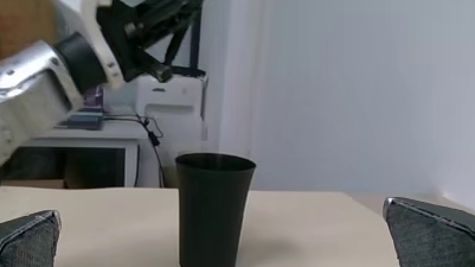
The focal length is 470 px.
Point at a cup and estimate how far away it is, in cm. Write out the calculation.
Pixel: (206, 208)
Opposite edges: (180, 215), (243, 215)
Size in the image = 243 - 180 = 63 px
Real size ~ 6.4 cm
Depth = focal length * real size / size in the image = 470 * 6.4 / 63 = 47.7 cm
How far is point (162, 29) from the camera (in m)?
0.388
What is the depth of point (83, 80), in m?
0.367
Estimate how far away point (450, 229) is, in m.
0.079
